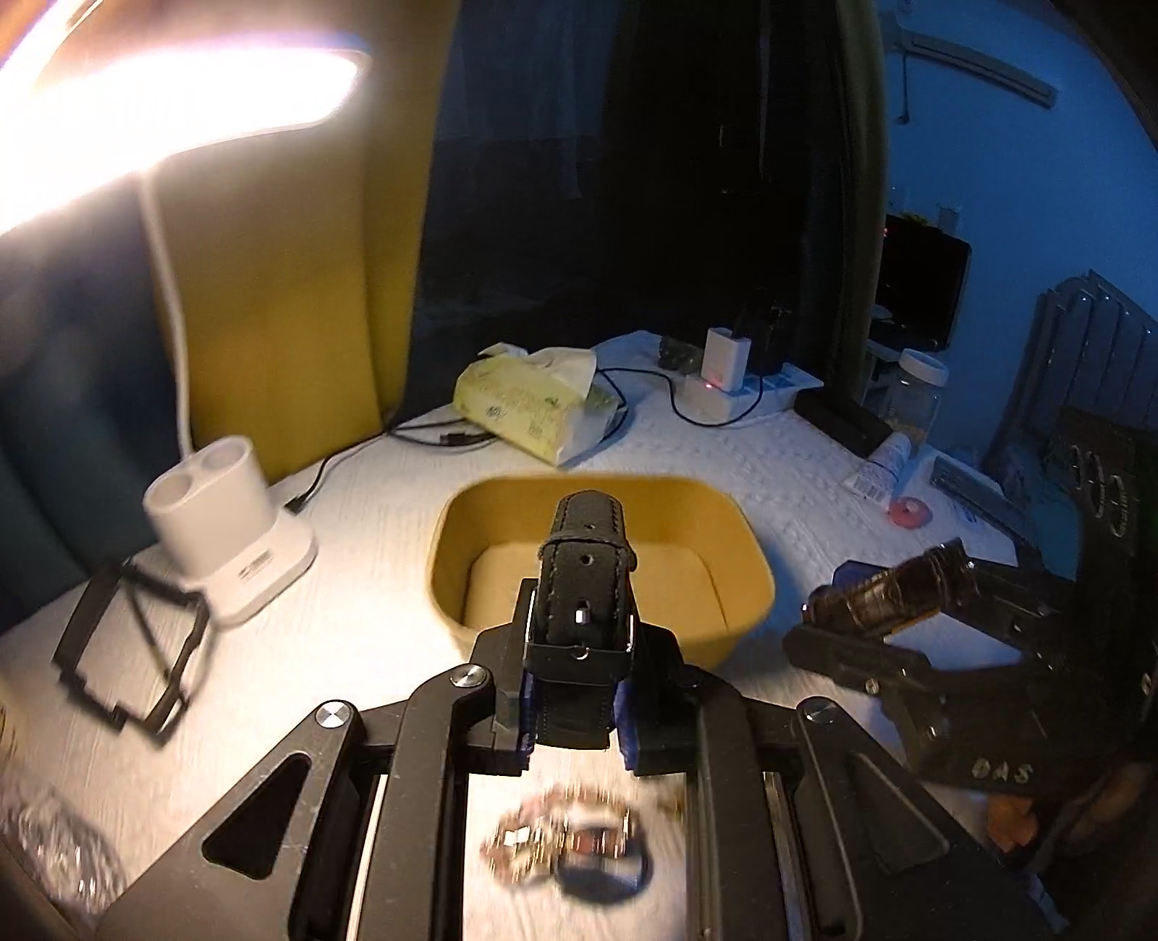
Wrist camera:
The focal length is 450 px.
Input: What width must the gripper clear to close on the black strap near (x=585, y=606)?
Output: About 1.8 centimeters.
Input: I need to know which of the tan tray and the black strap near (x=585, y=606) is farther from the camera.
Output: The tan tray.
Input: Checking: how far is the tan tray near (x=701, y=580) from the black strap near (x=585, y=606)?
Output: About 20.7 centimeters.
